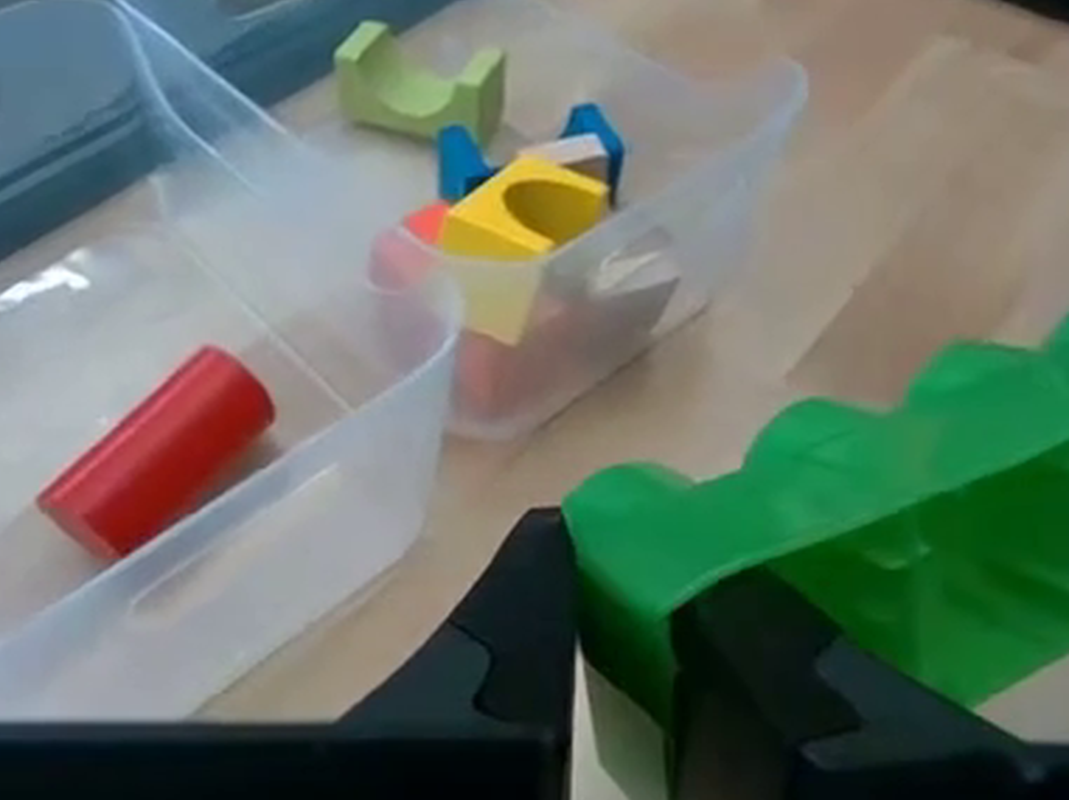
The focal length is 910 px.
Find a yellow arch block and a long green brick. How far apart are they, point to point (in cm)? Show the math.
Yellow arch block: at (540, 203), depth ≈ 27.6 cm
Long green brick: at (989, 517), depth ≈ 9.7 cm
Difference in the image plane ≈ 8.3 cm
Depth difference = 27.6 − 9.7 = 17.9 cm
Straight-line distance = √(difference in the image plane² + depth difference²) = √(8.3² + 17.9²) = 19.7 cm
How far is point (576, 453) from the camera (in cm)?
27.8
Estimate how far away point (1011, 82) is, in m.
0.422
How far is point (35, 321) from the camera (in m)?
0.302
